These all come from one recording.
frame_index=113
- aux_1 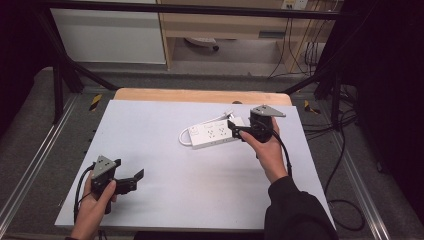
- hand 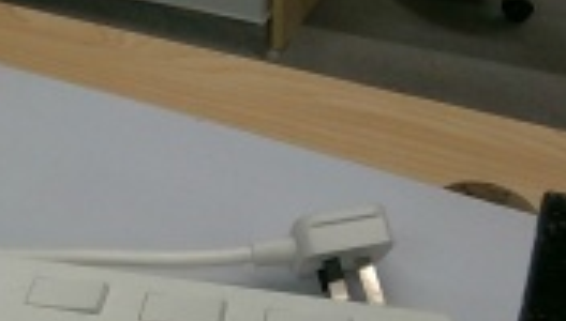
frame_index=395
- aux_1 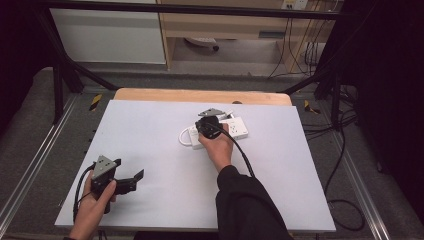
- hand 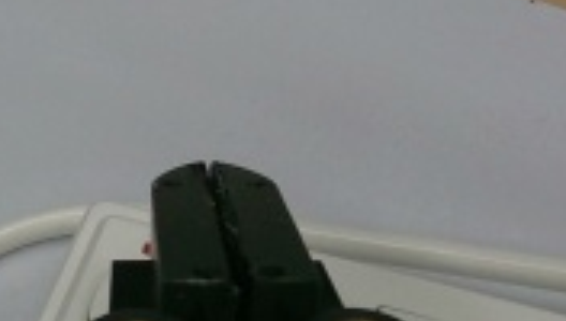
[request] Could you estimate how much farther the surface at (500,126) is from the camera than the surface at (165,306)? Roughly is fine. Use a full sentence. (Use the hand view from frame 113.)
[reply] Relative to the surface at (165,306), the surface at (500,126) is further back by 17 cm.
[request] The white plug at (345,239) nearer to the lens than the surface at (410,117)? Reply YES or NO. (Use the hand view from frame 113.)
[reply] YES
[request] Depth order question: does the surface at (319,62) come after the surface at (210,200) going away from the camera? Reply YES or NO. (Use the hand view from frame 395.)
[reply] YES
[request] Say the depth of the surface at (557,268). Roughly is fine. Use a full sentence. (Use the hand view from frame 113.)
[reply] The estimated depth of the surface at (557,268) from the camera is 10 cm.
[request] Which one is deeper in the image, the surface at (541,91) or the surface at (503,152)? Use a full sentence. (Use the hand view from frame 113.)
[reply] Between the surface at (503,152) and the surface at (541,91), the greater distance from the camera belongs to the surface at (541,91).
